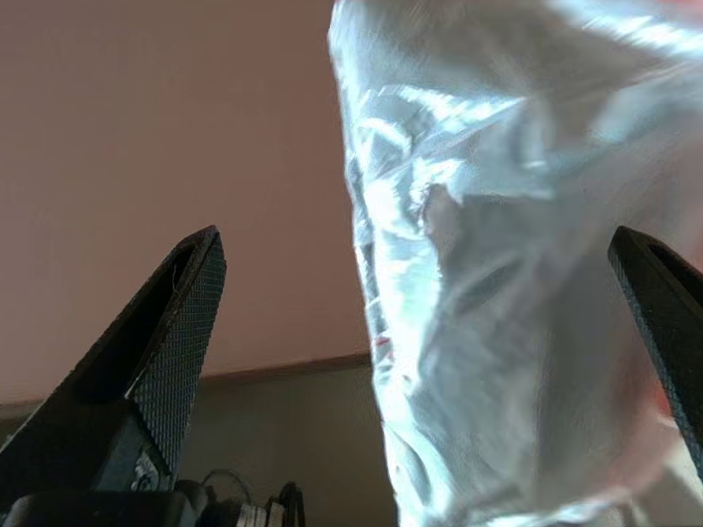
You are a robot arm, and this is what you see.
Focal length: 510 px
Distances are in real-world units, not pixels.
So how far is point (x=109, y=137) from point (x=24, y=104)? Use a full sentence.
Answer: The vector from point (x=109, y=137) to point (x=24, y=104) has a length of 104 mm.
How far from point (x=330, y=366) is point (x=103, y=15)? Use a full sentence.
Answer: The straight-line distance between point (x=103, y=15) and point (x=330, y=366) is 573 mm.
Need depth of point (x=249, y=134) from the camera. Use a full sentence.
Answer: The depth at point (x=249, y=134) is 697 mm.
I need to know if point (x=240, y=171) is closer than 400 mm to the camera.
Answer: No
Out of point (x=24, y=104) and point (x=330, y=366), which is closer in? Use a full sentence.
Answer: For point (x=24, y=104) versus point (x=330, y=366), closer to the camera is point (x=24, y=104).
